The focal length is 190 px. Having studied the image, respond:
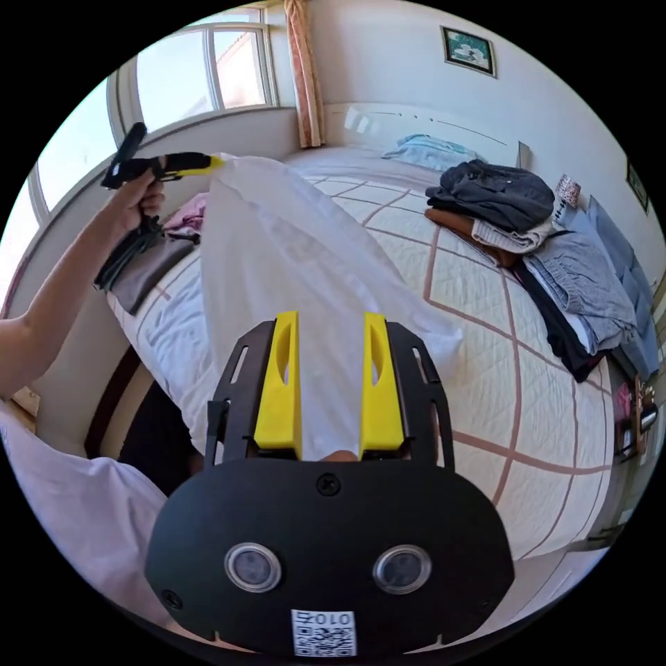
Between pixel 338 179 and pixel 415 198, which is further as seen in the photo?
pixel 338 179

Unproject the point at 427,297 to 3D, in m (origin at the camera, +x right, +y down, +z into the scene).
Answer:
(0.155, -0.071, 0.297)

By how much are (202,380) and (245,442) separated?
9.76 inches

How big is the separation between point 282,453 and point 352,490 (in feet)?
0.093

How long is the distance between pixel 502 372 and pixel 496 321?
3.94 inches

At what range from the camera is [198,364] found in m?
0.254

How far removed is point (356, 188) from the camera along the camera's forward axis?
592 mm

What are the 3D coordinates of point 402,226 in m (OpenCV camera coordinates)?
(0.170, -0.285, 0.424)

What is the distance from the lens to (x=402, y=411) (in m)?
0.068

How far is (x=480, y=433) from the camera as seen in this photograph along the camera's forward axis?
18.4 cm

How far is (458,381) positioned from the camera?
22.1 centimetres

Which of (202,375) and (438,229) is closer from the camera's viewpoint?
(202,375)

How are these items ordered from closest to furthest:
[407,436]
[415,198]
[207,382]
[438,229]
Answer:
[407,436]
[207,382]
[438,229]
[415,198]

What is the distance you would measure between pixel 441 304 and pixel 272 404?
0.308m

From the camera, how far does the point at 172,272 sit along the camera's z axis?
0.385 metres

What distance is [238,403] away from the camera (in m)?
0.069

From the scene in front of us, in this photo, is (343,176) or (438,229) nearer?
(438,229)

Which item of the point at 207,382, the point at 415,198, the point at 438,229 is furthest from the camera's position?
the point at 415,198

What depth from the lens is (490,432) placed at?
18.2 centimetres

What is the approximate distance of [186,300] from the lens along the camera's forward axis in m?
0.321

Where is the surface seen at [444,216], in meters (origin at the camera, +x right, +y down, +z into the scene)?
(0.288, -0.324, 0.400)

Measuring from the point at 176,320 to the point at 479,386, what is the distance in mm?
515

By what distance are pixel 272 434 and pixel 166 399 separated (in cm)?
51.2
